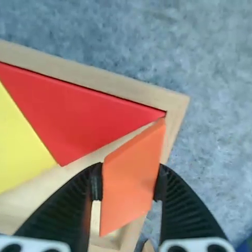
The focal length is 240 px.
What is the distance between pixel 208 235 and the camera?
78 mm

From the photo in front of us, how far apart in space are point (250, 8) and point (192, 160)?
88 mm

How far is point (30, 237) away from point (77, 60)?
0.291ft

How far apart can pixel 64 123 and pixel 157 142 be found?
2.14 inches

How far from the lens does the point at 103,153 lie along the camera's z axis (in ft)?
0.470

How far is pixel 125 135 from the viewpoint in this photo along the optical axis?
0.440 feet

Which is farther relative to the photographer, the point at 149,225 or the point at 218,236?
the point at 149,225

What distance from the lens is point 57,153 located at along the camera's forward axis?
0.137 meters

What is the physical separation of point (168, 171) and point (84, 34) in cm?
8.3

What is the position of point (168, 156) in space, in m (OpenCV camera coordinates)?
(0.024, 0.017, 0.136)

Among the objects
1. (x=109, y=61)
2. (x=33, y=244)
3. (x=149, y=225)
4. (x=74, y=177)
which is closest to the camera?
(x=33, y=244)

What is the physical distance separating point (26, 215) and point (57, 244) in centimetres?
9.8

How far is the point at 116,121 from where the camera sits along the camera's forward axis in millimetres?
129

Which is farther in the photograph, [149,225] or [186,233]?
[149,225]

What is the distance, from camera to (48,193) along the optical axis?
15.5 centimetres

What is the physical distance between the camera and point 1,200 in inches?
6.09

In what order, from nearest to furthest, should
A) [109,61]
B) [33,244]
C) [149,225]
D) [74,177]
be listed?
[33,244]
[74,177]
[109,61]
[149,225]

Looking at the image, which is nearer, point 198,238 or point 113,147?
point 198,238

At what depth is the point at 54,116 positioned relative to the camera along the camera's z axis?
0.130 m

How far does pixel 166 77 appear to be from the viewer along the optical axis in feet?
0.427

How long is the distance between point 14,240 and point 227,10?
0.439 ft

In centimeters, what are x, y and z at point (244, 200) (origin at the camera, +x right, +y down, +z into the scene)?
(7.7, 4.8, 15.3)

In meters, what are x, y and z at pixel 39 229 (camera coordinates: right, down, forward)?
(-0.029, 0.034, 0.080)
